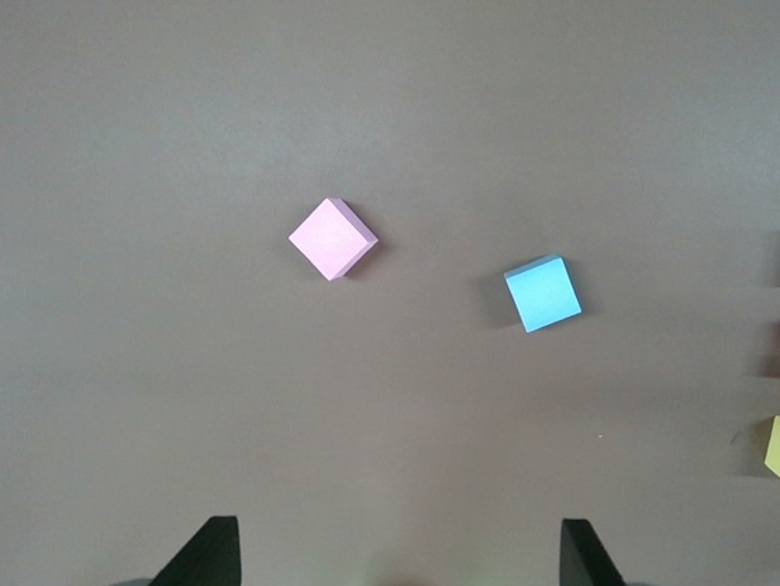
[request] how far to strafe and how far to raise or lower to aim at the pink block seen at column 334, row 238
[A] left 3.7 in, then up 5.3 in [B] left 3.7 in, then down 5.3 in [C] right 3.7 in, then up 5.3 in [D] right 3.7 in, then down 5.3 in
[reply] A
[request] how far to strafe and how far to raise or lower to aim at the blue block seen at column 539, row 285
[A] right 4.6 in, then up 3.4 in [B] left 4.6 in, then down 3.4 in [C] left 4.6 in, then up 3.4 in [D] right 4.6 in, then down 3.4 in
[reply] A
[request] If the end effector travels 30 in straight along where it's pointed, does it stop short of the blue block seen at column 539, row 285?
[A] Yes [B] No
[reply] B
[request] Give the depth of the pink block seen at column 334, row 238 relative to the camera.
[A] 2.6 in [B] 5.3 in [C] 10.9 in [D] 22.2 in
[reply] D
